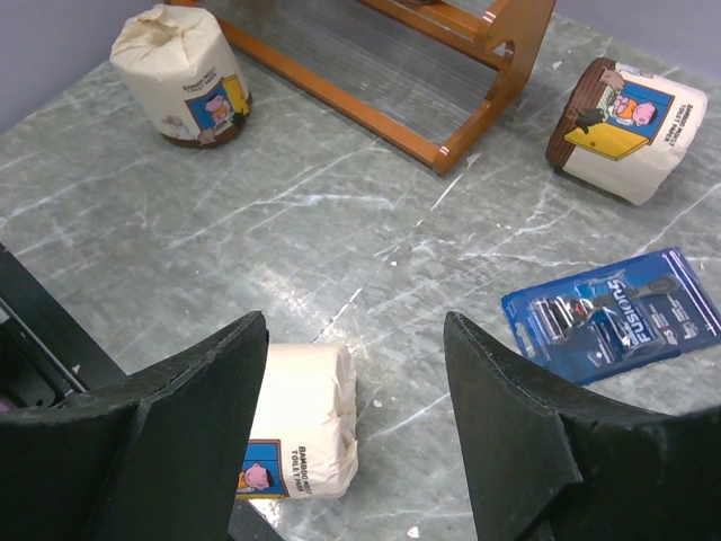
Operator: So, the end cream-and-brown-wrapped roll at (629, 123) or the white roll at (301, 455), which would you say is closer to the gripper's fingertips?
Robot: The white roll.
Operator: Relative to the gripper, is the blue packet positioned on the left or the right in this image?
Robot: Right.
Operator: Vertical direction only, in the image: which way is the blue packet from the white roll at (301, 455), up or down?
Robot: Up.
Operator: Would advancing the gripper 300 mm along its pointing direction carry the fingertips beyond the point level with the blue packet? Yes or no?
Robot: Yes.
